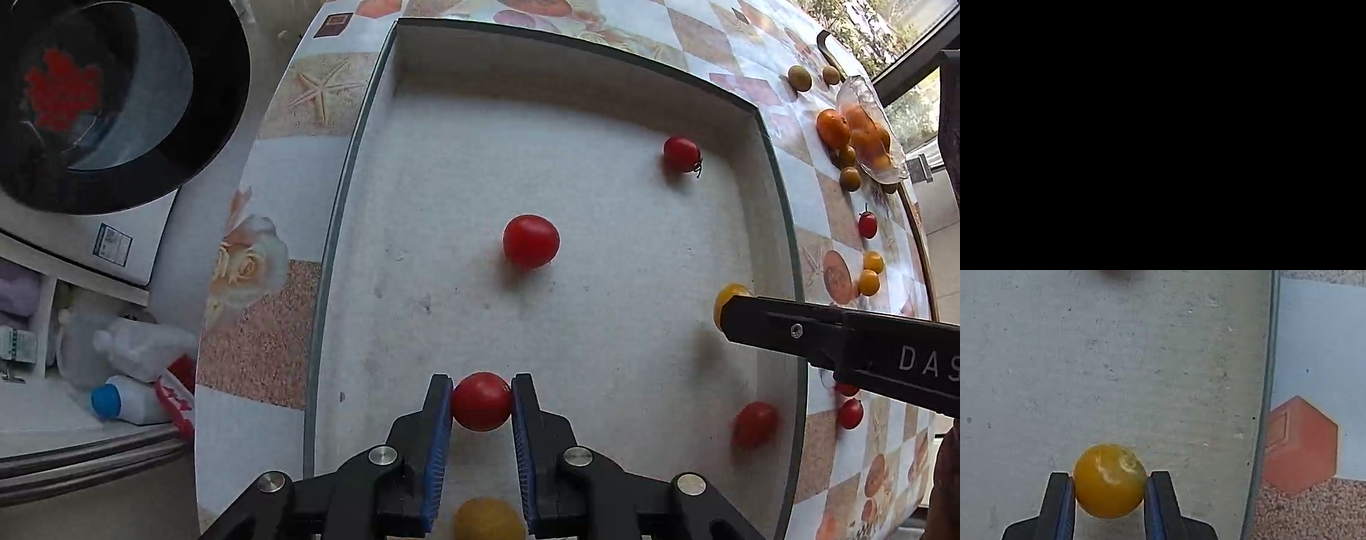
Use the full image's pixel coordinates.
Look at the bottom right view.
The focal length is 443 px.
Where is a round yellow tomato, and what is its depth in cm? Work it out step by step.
Location: (1108, 480)
Opposite edges: (1109, 444), (1109, 518)
Apparent span = 518 − 444 = 74 px
Physical span ≈ 2.3 cm
Distance from the camera = focal length × physical span / apparent span = 443 × 2.3 / 74 = 13.8 cm
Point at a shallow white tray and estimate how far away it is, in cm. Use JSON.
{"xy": [1046, 332], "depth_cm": 16.3}
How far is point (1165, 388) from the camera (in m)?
0.15
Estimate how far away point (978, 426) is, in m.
0.17
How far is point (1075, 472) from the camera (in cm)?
13.3
